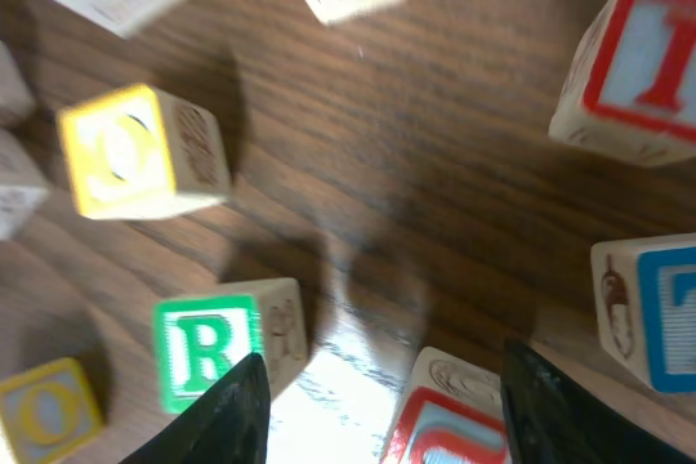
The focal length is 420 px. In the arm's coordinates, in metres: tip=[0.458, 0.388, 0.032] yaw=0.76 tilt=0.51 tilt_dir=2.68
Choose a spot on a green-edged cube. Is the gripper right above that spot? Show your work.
Green-edged cube: at (242, 320)
Going straight down, the gripper lands at: (392, 349)
Gap right in the picture ≈ -0.034 m
Gap up in the picture ≈ 0.013 m
Picture right, in the arm's axes = (cos(yaw), sin(yaw)) = (cos(0.76), sin(0.76)) = (0.725, 0.689)
Picture up, in the arm's axes = (-sin(yaw), cos(yaw)) = (-0.689, 0.725)
Move = gap right × picture right + gap up × picture up = -0.034 × (0.725, 0.689) + 0.013 × (-0.689, 0.725) = (-0.034, -0.014) m
New position = tip + move = (0.458, 0.388) + (-0.034, -0.014) = (0.424, 0.374) m
Distance to move = √((-0.034)² + (-0.014)²) = 0.037 m
Lined up (within 0.02 m)? 0.037 ≥ 0.02, so no
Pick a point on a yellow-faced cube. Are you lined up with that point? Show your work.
Yellow-faced cube: at (31, 418)
Going straight down, the gripper lands at: (392, 349)
Gap right in the picture ≈ -0.109 m
Gap up in the picture ≈ -0.022 m
Picture right, in the arm's axes = (cos(yaw), sin(yaw)) = (cos(0.76), sin(0.76)) = (0.725, 0.689)
Picture up, in the arm's axes = (-sin(yaw), cos(yaw)) = (-0.689, 0.725)
Move = gap right × picture right + gap up × picture up = -0.109 × (0.725, 0.689) + (-0.022) × (-0.689, 0.725) = (-0.064, -0.091) m
New position = tip + move = (0.458, 0.388) + (-0.064, -0.091) = (0.394, 0.297) m
Distance to move = √((-0.064)² + (-0.091)²) = 0.111 m
Lined up (within 0.02 m)? 0.111 ≥ 0.02, so no
